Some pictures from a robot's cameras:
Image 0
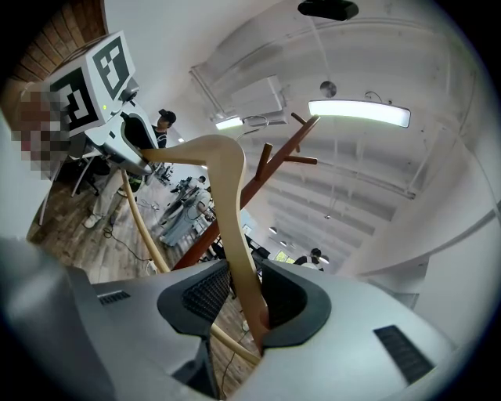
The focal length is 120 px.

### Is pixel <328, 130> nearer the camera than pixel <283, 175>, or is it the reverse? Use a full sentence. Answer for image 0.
Between pixel <283, 175> and pixel <328, 130>, the nearer to the camera turns out to be pixel <328, 130>.

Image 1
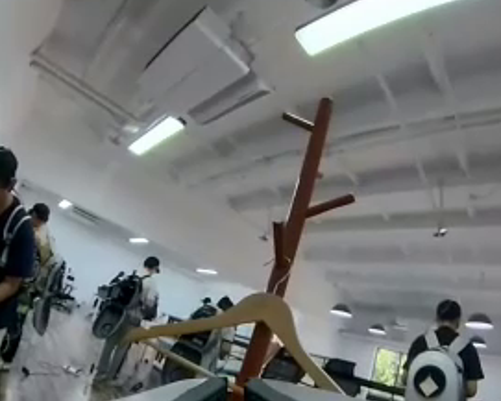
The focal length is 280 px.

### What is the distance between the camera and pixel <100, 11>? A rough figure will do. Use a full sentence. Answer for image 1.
Pixel <100, 11> is at a depth of 199 cm.

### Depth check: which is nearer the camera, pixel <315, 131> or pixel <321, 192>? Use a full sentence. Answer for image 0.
Comparing pixel <315, 131> and pixel <321, 192>, the smaller distance from the camera belongs to pixel <315, 131>.

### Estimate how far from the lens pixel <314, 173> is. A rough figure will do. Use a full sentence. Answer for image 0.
From the look of it, pixel <314, 173> is 306 cm from the camera.

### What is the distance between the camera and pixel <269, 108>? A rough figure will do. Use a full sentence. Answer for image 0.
From where the picture was taken, pixel <269, 108> is about 146 cm away.

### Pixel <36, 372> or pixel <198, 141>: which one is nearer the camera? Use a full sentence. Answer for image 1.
In the depth comparison of pixel <36, 372> and pixel <198, 141>, the closer one is pixel <36, 372>.

